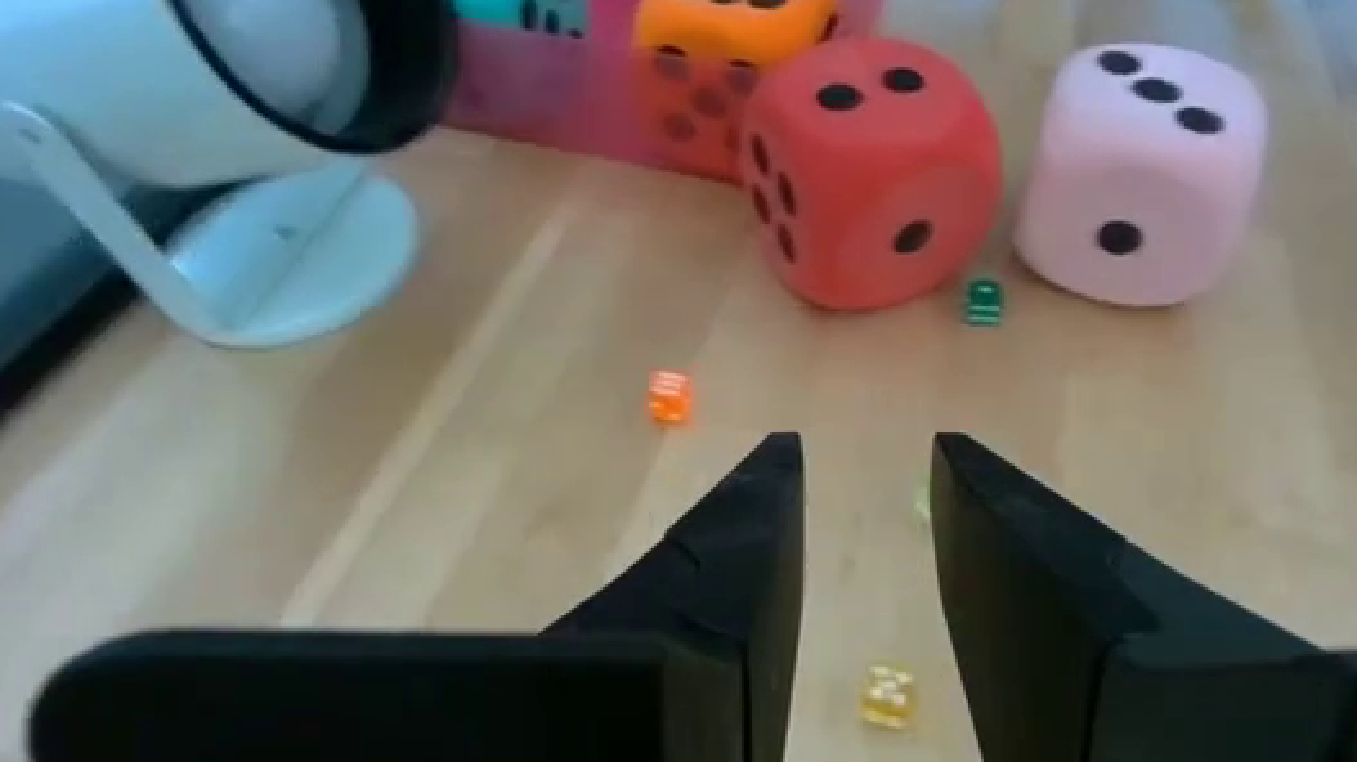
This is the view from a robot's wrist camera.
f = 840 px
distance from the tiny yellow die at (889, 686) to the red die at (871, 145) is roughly nineteen centimetres
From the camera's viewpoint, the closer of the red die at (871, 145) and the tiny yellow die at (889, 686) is the tiny yellow die.
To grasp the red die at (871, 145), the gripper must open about ten centimetres.
